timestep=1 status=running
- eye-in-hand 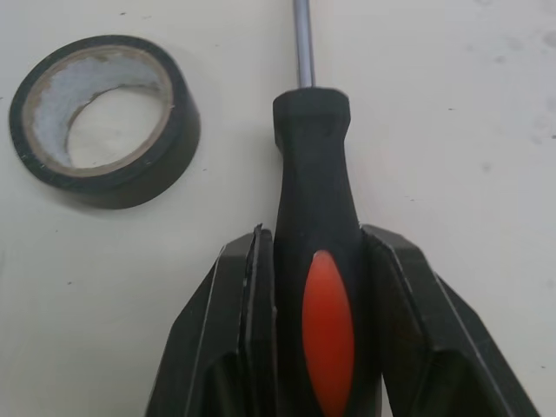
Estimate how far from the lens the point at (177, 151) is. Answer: Approximately 0.10 m.
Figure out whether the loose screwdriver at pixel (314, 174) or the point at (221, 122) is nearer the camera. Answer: The loose screwdriver at pixel (314, 174).
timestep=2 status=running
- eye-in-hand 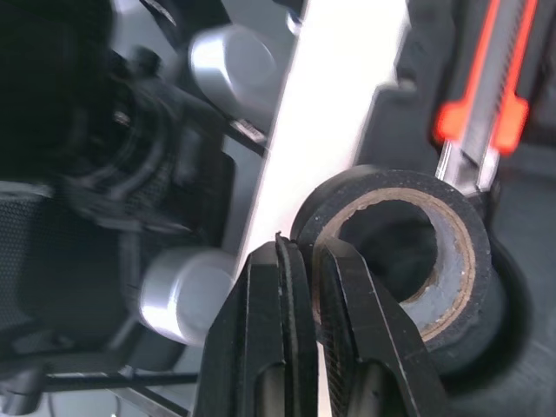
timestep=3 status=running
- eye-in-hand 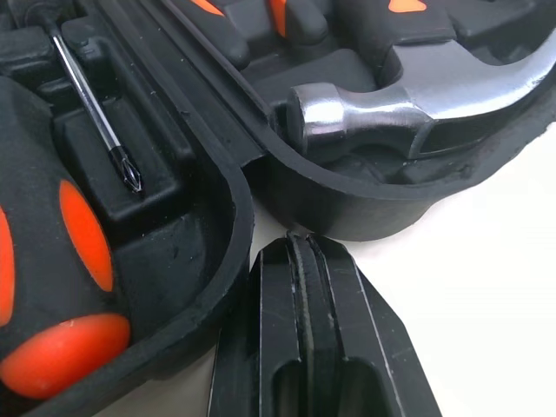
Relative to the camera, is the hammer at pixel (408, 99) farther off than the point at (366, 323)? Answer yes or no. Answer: Yes.
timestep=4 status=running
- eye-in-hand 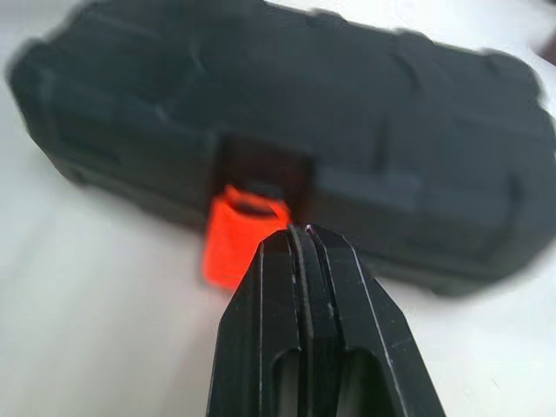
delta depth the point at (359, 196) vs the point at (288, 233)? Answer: Approximately 0.03 m.
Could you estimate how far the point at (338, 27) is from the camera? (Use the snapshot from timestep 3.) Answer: Approximately 0.12 m.
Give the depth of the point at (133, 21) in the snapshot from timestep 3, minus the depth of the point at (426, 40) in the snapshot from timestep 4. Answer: -0.06 m.
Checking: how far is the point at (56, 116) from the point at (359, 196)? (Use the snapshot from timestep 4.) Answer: Approximately 0.12 m.
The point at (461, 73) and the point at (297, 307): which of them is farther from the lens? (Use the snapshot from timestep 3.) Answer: The point at (461, 73).
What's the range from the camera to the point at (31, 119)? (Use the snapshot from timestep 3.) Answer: Approximately 0.09 m.
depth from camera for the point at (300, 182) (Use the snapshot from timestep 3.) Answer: Approximately 0.08 m.
